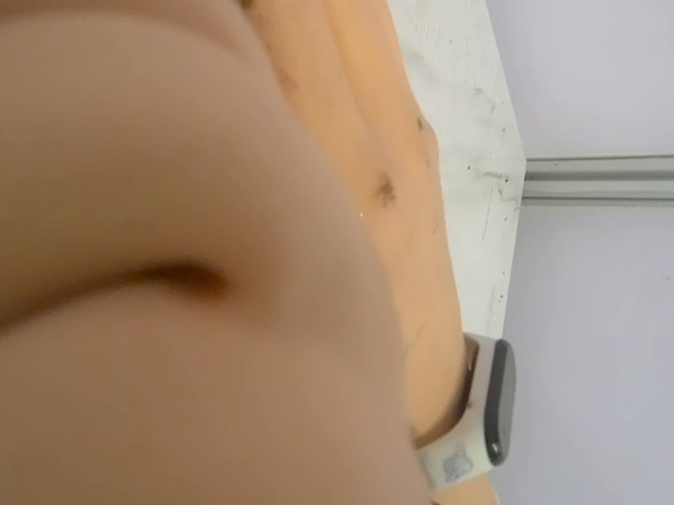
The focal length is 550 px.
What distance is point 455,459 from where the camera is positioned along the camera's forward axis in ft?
0.516

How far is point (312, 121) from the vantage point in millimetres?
109

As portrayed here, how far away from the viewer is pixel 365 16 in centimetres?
12.2

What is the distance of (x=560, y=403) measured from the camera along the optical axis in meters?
0.470

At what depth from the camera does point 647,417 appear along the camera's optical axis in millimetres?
441

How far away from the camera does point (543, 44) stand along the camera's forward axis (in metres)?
0.390

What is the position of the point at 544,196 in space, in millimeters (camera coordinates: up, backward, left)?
(49, -528, -193)

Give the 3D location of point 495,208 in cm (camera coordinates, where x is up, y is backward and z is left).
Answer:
(2.8, -38.3, -10.7)

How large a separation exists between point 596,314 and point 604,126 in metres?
0.148

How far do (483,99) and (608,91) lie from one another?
14.3 cm

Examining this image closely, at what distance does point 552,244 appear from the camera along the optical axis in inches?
20.37

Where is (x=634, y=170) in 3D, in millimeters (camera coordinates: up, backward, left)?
(66, -488, -255)

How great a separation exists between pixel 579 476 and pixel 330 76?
437mm

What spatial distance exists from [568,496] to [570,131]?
28.2 centimetres

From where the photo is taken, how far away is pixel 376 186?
0.390 feet

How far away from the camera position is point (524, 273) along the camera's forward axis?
1.703ft
